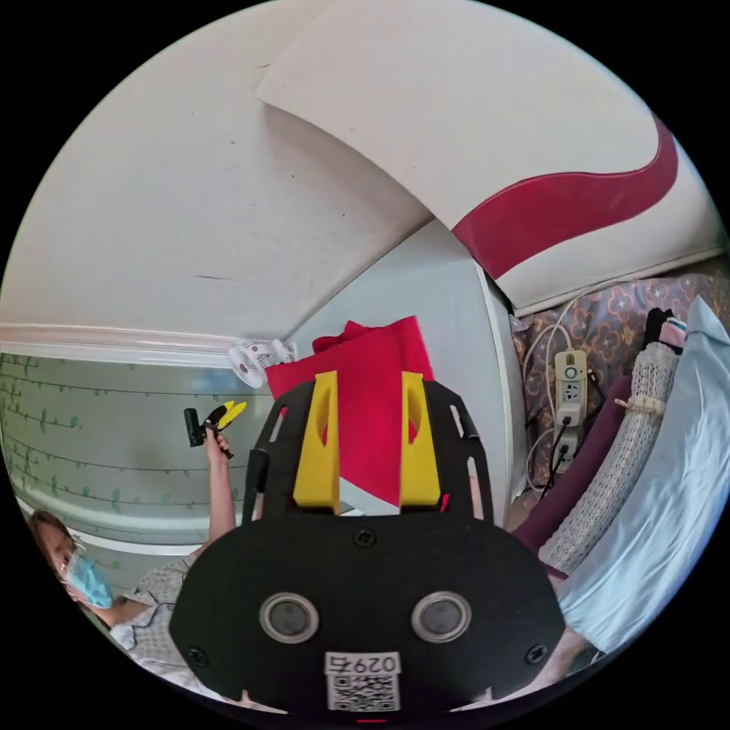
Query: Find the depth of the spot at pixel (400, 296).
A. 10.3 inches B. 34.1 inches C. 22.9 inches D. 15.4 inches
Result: D. 15.4 inches
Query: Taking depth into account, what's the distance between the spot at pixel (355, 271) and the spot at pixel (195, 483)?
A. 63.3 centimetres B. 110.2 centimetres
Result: B. 110.2 centimetres
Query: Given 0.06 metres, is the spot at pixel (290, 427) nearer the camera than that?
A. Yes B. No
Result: B. No
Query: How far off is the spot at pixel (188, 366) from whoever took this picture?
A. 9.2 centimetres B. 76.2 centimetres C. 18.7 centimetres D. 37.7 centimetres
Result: B. 76.2 centimetres
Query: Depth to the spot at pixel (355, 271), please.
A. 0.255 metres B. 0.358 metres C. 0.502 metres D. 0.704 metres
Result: C. 0.502 metres
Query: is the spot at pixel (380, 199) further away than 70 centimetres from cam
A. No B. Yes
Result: A. No
